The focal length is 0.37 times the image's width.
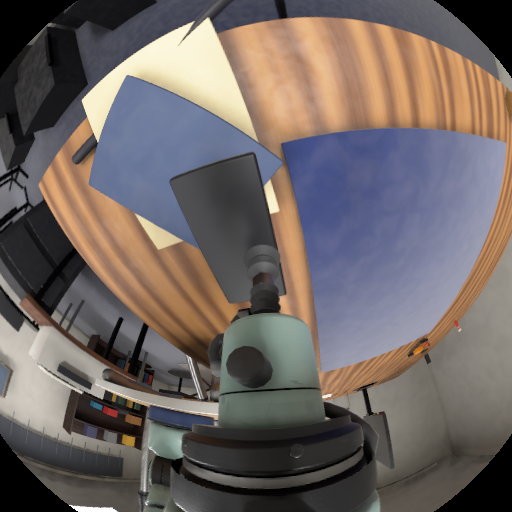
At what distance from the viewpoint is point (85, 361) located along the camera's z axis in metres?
0.84

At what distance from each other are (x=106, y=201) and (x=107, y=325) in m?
2.88

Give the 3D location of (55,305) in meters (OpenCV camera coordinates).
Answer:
(-1.462, 0.361, 0.769)

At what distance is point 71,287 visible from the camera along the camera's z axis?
5.031ft

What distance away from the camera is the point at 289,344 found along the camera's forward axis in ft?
0.20

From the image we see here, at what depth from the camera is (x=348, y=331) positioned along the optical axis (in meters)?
0.48

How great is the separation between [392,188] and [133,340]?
323.9 centimetres

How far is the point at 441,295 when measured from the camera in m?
0.42

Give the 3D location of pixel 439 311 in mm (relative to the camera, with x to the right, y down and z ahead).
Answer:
(779, 235, 500)

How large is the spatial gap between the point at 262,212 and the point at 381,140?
222mm

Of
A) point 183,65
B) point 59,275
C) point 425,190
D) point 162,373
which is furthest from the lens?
point 162,373

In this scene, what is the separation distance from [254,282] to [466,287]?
39.64 inches

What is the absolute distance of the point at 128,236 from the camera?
0.28 metres

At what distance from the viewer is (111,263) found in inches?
12.69

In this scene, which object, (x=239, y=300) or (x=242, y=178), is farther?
(x=239, y=300)

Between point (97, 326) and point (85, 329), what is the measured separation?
0.71m

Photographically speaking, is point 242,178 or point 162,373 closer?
point 242,178

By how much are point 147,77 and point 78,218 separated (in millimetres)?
293

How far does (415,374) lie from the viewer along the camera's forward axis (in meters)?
2.51

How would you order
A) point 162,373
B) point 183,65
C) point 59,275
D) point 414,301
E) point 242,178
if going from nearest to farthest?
1. point 242,178
2. point 183,65
3. point 414,301
4. point 59,275
5. point 162,373

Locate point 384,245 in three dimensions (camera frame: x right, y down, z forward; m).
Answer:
(0.234, -0.019, 0.287)

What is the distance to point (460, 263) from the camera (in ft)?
1.07

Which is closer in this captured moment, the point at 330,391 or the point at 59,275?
the point at 59,275
